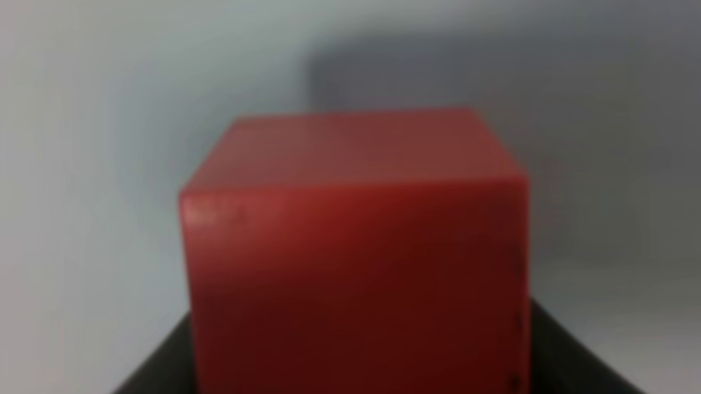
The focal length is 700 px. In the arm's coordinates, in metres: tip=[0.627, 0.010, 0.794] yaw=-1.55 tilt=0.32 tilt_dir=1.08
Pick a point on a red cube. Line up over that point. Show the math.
Red cube: pixel (357, 241)
Spot straight below the gripper: (347, 319)
Error right in the image ≈ 0.005 m
Error up in the image ≈ 0.023 m
Image right, in the arm's axes = (cos(yaw), sin(yaw)) = (cos(-1.55), sin(-1.55)) = (0.021, -1.000)
Image up, in the arm's axes = (-sin(yaw), cos(yaw)) = (1.000, 0.021)
Move = error right × image right + error up × image up = 0.005 × (0.021, -1.000) + 0.023 × (1.000, 0.021) = (0.023, -0.005) m
Target = tip + move = (0.627, 0.010) + (0.023, -0.005) = (0.650, 0.005) m
Distance to move = √(0.023² + (-0.005)²) = 0.024 m
Lined up to begin with (within 0.02 m)? 0.024 ≥ 0.02, so no
